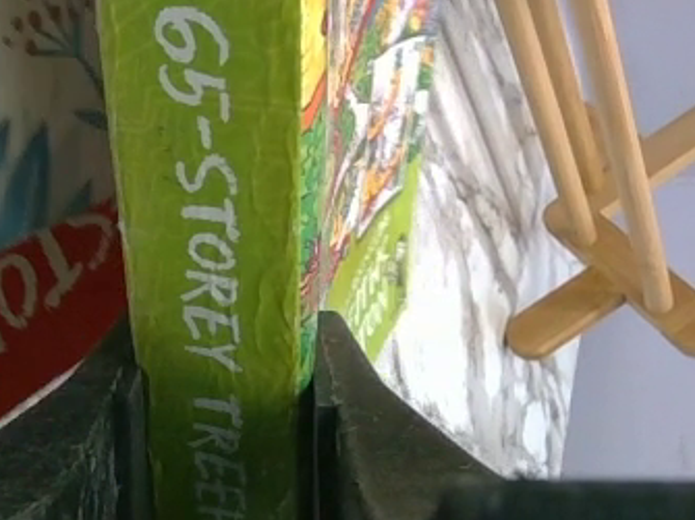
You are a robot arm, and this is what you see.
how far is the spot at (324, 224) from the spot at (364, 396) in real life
roughly 2.9 cm
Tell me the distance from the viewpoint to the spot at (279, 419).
roughly 11.3 cm
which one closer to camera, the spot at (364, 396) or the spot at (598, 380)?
the spot at (364, 396)
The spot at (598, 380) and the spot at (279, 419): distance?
roughly 66.6 cm
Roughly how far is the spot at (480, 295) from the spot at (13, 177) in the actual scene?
roughly 40.9 cm
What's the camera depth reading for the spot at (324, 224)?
roughly 12.3 cm
